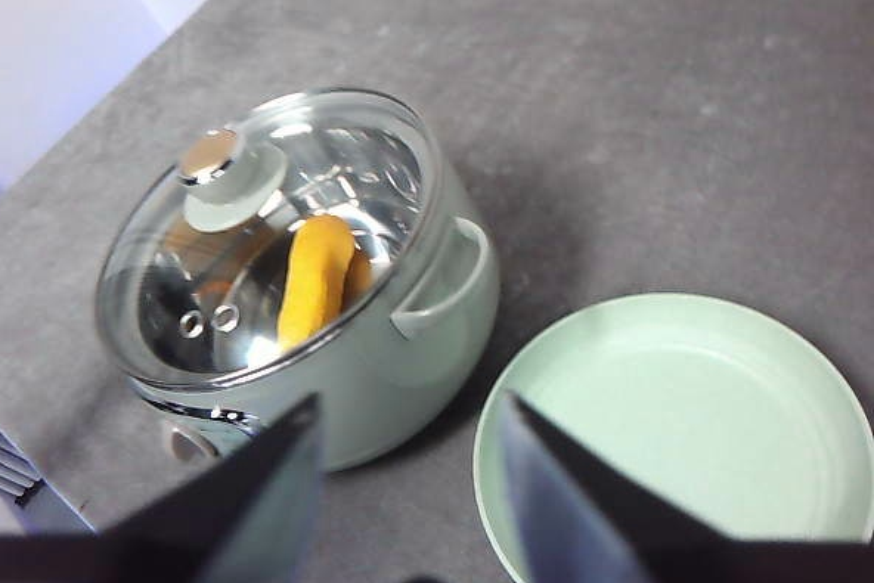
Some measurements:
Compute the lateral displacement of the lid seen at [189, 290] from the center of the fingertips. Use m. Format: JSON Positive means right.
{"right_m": -0.160}
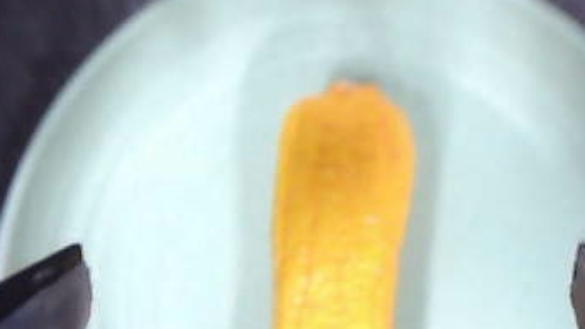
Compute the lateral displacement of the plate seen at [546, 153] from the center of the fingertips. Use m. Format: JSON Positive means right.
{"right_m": 0.066}
